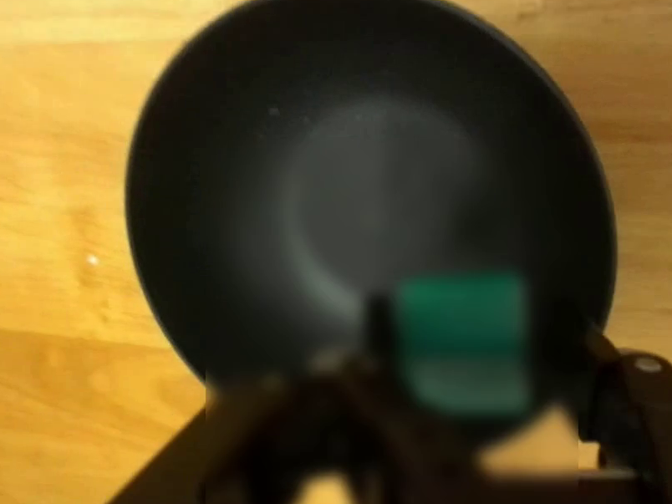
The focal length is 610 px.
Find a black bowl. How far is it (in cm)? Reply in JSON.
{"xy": [201, 196], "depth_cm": 25.0}
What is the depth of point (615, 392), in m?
0.129
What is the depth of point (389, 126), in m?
0.245
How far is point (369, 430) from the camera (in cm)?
9.7
